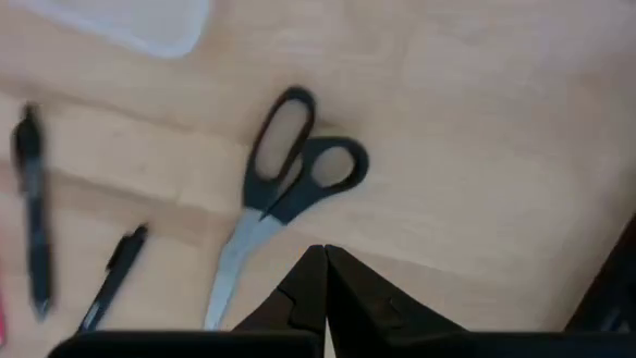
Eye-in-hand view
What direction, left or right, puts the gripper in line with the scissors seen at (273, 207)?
left
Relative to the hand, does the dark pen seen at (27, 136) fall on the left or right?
left
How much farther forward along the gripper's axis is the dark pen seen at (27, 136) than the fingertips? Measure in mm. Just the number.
104
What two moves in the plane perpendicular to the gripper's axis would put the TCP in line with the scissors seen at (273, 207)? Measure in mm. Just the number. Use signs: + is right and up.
[-20, -27]
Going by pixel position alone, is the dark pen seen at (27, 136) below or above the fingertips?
above
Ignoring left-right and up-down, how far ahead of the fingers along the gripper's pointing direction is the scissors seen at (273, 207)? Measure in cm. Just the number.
10.7
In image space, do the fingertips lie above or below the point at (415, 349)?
above
